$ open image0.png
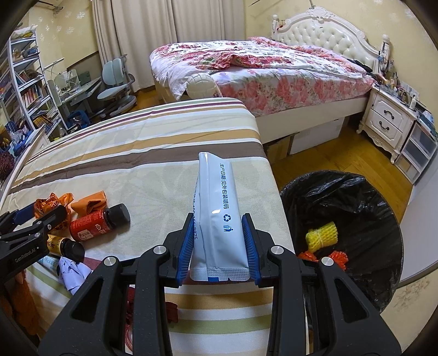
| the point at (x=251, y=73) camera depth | 543 mm |
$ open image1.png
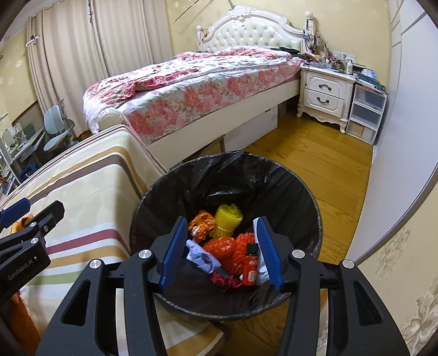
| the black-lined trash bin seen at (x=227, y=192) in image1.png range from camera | 313 mm |
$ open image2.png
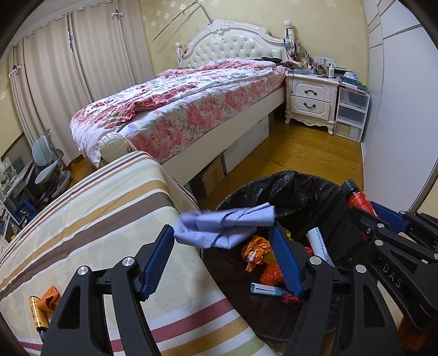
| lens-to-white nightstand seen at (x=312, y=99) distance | 1312 mm |
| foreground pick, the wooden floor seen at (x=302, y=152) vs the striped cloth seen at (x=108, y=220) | The striped cloth |
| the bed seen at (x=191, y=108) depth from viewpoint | 682 mm |
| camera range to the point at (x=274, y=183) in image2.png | 290 mm |
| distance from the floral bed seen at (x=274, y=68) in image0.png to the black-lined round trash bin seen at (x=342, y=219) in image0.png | 647 mm |
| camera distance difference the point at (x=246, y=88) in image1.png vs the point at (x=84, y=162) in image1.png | 684 mm |
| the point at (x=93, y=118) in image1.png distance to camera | 539 mm |
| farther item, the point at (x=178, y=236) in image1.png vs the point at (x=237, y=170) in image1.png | The point at (x=237, y=170) in image1.png |
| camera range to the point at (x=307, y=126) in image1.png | 1439 mm |
